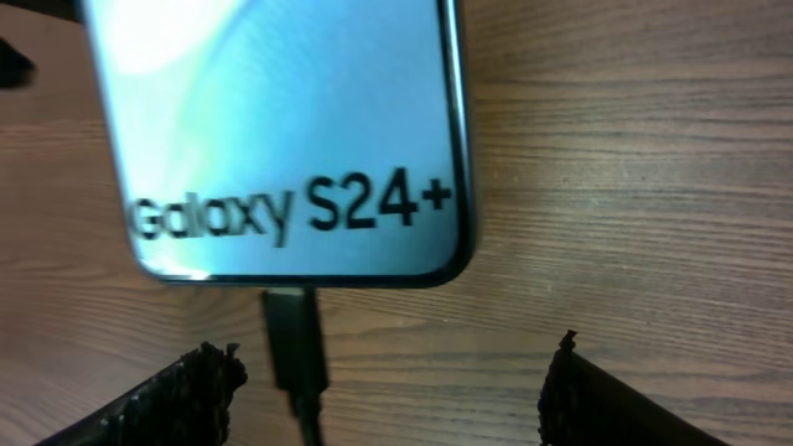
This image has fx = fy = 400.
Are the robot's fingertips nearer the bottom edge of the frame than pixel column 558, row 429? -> no
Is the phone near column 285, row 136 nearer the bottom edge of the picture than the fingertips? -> no
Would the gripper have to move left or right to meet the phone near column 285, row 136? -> left
